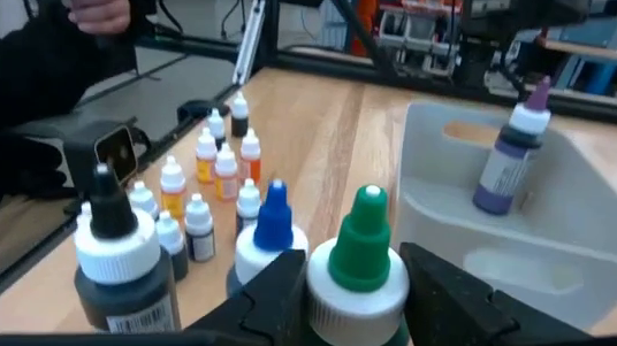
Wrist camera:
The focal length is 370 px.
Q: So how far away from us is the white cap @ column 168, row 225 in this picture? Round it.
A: ~22 cm.
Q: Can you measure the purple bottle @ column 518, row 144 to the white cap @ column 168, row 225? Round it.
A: ~28 cm.
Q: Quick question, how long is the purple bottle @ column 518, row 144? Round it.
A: ~12 cm.
